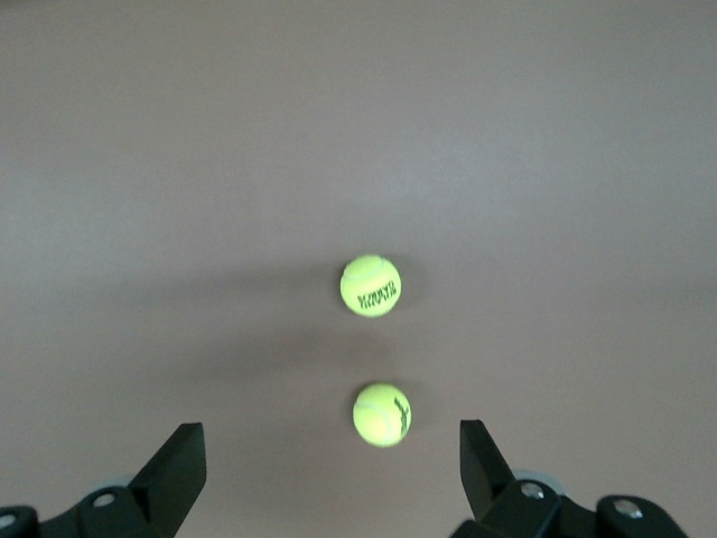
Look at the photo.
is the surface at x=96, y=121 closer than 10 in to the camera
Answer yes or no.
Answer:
no
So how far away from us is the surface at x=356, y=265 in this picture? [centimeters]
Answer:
48.4 cm
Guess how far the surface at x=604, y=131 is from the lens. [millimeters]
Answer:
490 mm
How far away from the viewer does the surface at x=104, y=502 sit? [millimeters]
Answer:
102 mm
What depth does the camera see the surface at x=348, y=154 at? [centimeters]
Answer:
50.4 cm
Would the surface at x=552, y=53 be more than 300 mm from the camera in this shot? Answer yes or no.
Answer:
yes
